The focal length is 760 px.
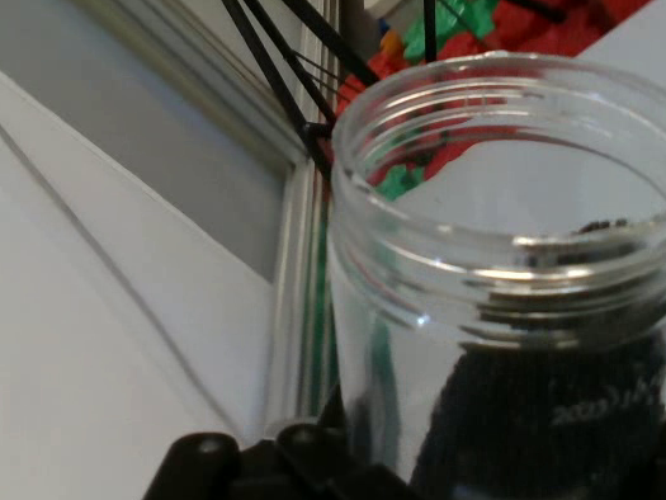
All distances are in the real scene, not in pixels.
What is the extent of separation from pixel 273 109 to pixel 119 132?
0.306 m

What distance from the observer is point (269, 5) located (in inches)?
61.19

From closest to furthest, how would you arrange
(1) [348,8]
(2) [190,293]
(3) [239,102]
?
(2) [190,293]
(3) [239,102]
(1) [348,8]

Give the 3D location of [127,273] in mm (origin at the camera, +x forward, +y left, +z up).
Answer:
(827, 222, -25)

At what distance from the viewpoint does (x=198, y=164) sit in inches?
41.35

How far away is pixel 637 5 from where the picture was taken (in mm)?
822

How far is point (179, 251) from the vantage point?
3.002 feet

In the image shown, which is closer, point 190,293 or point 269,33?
point 190,293

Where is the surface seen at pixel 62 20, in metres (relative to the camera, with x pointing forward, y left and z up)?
(0.970, 0.338, 0.287)

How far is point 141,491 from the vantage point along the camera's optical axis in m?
0.697

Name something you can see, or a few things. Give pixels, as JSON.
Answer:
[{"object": "jar", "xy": [514, 288]}]

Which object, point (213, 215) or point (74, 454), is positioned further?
point (213, 215)

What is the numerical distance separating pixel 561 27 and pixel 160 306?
58.9cm

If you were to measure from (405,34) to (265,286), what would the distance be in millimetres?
591

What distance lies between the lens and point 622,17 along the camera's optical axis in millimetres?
831

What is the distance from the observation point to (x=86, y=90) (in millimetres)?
937

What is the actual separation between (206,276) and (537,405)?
2.732ft

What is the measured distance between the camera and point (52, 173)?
818mm
